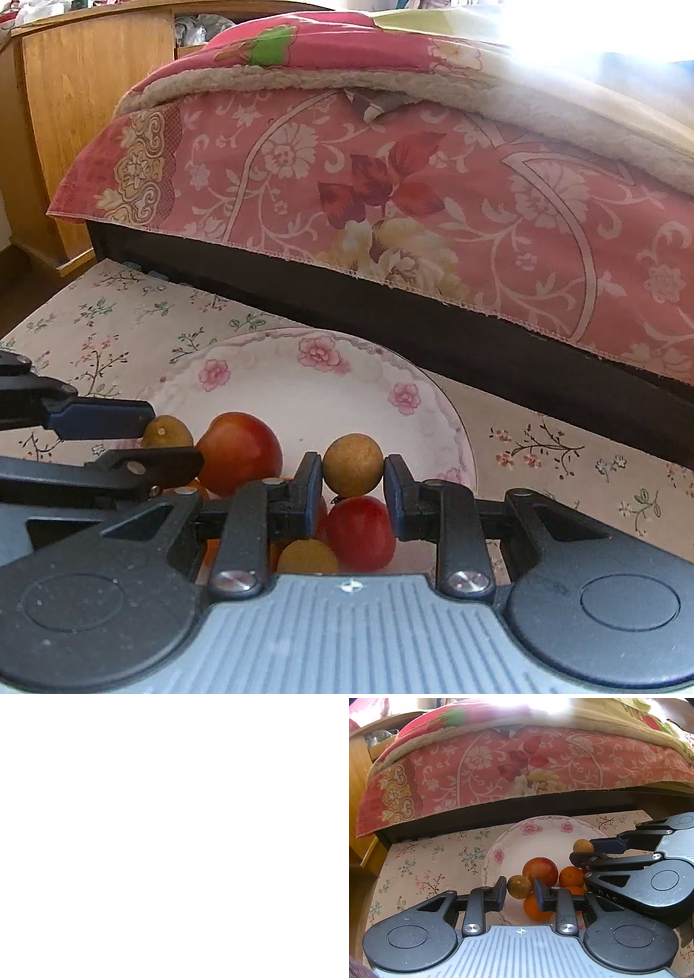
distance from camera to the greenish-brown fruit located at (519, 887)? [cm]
14.3
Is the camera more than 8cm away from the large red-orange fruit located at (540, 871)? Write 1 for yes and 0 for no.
1
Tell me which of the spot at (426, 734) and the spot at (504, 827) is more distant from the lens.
spot at (504, 827)
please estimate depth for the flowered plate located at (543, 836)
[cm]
24.4
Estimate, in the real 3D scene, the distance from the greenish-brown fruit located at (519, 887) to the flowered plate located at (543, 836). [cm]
11.9
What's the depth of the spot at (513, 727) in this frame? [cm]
19.7
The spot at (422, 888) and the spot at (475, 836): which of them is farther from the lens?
spot at (475, 836)
